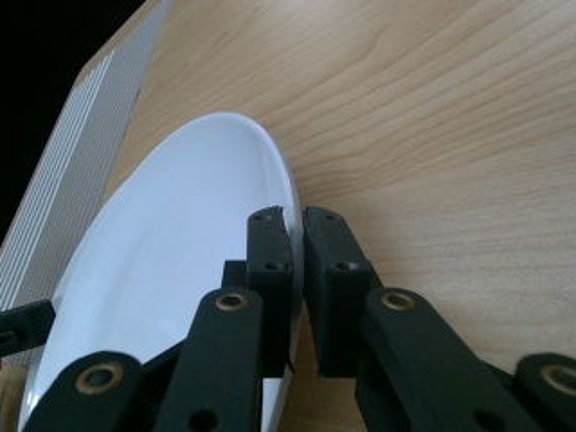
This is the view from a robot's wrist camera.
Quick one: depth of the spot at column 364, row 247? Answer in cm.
around 14.4 cm
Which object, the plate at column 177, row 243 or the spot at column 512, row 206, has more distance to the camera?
the plate at column 177, row 243
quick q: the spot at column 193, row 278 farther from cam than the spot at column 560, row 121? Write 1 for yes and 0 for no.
1
